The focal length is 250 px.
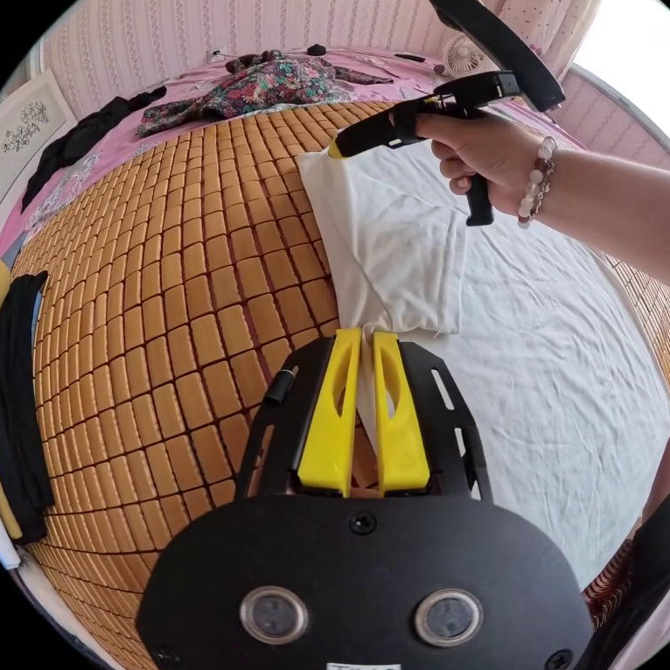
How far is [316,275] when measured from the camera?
0.227 metres

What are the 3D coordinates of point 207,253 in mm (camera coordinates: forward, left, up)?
(230, 133, 82)

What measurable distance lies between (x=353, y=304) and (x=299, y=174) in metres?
0.210

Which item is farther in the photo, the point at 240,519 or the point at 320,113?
the point at 320,113

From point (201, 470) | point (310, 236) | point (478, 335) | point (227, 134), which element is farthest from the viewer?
point (227, 134)

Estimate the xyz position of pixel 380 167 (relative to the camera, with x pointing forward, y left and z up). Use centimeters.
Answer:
(29.0, -5.7, 23.2)

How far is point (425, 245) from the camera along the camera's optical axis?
0.242 m

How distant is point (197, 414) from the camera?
0.178 m

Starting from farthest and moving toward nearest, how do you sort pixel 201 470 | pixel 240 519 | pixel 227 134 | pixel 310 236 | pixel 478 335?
1. pixel 227 134
2. pixel 310 236
3. pixel 478 335
4. pixel 201 470
5. pixel 240 519

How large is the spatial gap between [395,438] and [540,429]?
206mm

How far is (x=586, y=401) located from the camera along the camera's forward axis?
0.174 m

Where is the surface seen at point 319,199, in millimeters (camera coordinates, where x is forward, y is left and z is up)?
(262, 22, 157)

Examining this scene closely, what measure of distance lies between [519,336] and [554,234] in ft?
0.765

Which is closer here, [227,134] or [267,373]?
[267,373]

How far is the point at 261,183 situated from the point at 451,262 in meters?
0.254

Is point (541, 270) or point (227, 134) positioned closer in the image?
point (541, 270)

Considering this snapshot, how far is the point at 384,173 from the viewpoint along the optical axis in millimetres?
284

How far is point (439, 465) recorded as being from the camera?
0.061 meters

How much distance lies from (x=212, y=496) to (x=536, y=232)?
496 mm

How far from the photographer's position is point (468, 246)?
0.810 feet

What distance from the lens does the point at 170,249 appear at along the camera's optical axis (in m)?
0.232

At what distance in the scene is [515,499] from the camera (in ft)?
0.477

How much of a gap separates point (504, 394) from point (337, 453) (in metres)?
0.190
